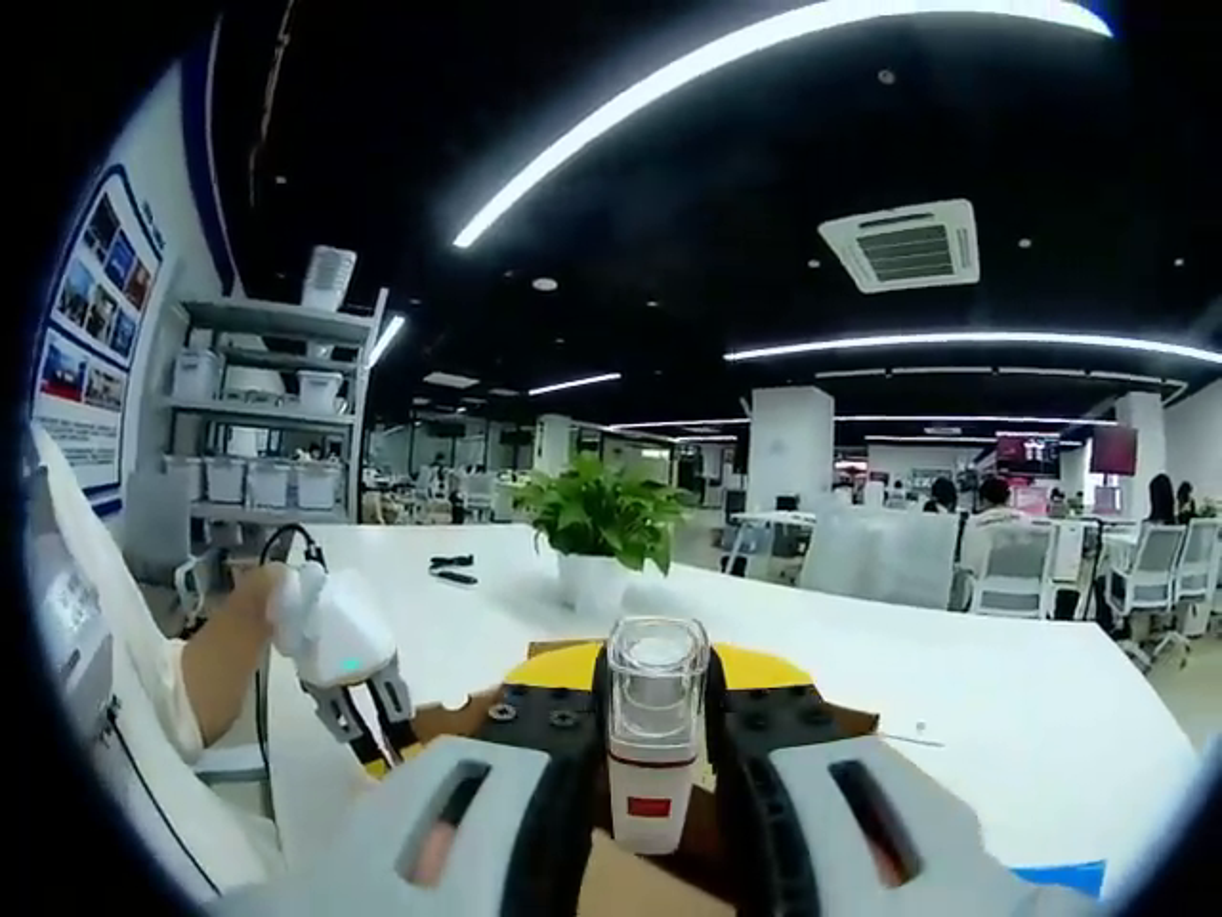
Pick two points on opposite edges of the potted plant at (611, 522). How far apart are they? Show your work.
Physical size ≈ 27.2 cm
Opposite edges: (557, 549), (675, 491)
Size in pixels = √((675 − 557)² + (549 − 491)²) = 131 px
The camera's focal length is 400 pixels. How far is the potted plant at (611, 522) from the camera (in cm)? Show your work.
Distance = focal length × physical size / size in pixels = 400 × 27.2 / 131 = 83.1 cm
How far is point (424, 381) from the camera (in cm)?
491.7
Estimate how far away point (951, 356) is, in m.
3.396
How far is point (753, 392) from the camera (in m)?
5.294
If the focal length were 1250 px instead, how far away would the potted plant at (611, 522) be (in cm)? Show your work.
Distance = focal length × physical size / size in pixels = 1250 × 27.2 / 131 = 259.5 cm
